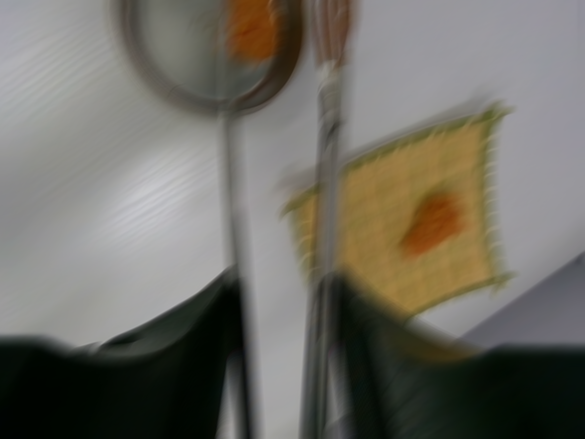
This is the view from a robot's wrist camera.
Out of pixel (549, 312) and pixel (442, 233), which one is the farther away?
pixel (549, 312)
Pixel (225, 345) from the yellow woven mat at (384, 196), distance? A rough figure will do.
about 26 centimetres
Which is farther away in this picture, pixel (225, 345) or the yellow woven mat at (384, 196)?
the yellow woven mat at (384, 196)
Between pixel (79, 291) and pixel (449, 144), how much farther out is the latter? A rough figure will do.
about 4 centimetres
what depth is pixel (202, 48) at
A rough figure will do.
about 25 centimetres
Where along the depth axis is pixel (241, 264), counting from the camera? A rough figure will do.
about 32 centimetres
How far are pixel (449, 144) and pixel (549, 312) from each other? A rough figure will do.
about 31 centimetres
